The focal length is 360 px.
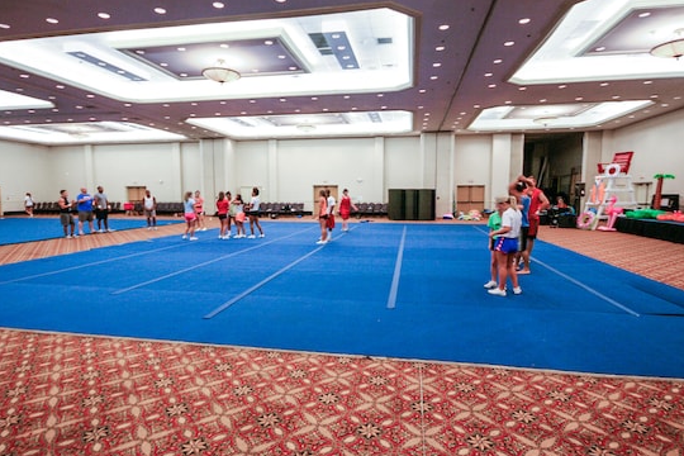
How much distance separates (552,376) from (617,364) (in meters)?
0.71

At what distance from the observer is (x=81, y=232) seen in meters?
14.0

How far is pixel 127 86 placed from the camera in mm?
14312

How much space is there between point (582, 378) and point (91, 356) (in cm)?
447

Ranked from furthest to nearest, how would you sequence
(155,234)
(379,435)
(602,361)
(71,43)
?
1. (155,234)
2. (71,43)
3. (602,361)
4. (379,435)

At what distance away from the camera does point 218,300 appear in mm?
5149

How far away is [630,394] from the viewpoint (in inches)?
109

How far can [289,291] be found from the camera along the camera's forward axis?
18.3 ft

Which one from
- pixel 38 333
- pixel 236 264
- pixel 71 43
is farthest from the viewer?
pixel 71 43

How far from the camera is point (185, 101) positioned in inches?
571

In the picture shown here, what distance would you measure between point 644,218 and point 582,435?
14643 mm

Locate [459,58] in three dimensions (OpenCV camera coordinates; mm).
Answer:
(3284, -4750, 10133)

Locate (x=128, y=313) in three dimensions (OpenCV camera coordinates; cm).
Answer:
(-278, 111, 469)

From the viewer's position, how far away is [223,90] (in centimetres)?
1435

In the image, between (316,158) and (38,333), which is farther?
(316,158)

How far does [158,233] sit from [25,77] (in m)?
6.41

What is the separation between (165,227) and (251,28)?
10.6m

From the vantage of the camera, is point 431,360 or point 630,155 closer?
point 431,360

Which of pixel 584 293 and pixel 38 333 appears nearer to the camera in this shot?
pixel 38 333

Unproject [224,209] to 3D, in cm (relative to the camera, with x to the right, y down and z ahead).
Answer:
(-386, -61, 1189)

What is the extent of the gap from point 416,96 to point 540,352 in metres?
12.3

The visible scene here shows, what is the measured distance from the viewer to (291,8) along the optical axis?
24.4 ft

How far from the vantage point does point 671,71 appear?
11707 millimetres
